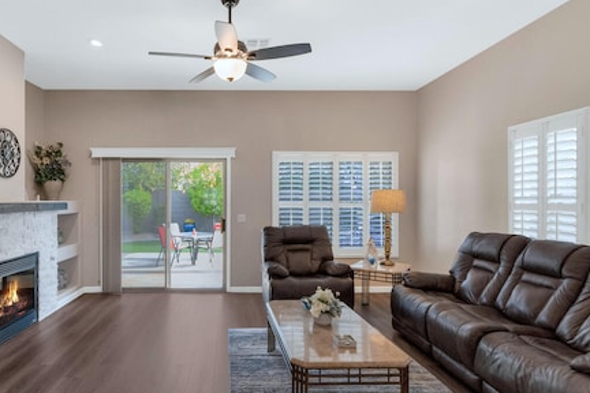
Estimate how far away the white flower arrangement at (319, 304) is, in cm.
294.3
